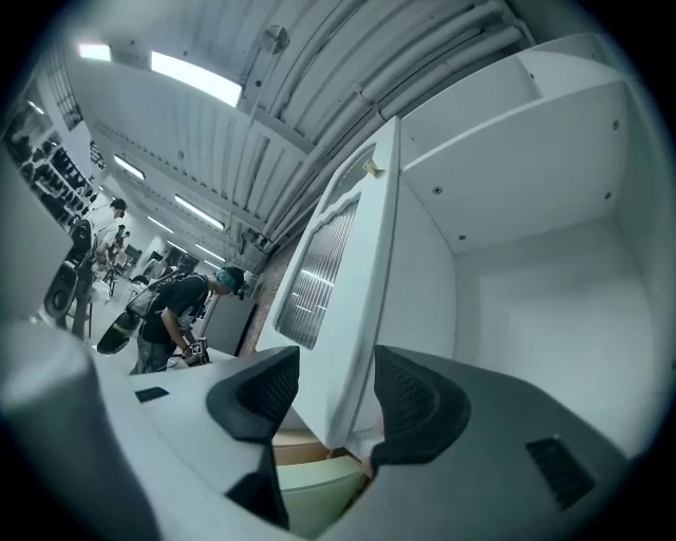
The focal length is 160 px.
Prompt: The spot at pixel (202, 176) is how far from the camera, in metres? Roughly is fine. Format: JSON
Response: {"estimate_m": 2.1}

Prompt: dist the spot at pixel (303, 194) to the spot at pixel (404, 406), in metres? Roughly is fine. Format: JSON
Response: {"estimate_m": 1.7}

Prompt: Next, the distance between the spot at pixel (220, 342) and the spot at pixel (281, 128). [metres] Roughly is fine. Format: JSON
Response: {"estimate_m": 2.6}

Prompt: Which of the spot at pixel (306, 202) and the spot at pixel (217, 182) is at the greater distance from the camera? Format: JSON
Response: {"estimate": "spot at pixel (217, 182)"}

